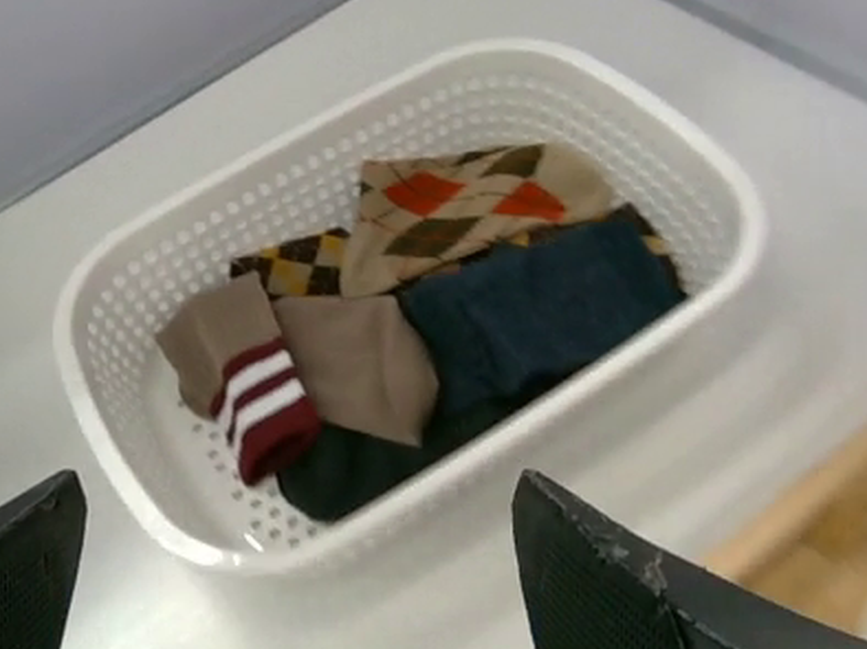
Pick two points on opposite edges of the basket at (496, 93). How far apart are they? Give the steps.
True span ≈ 35.5 cm
Opposite edges: (109, 473), (693, 126)
Span in pixels = sqrt((693 - 109)^2 + (473 - 126)^2) = 679 px
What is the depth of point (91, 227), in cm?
62.8
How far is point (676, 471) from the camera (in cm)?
45.1
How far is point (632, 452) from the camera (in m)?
0.461
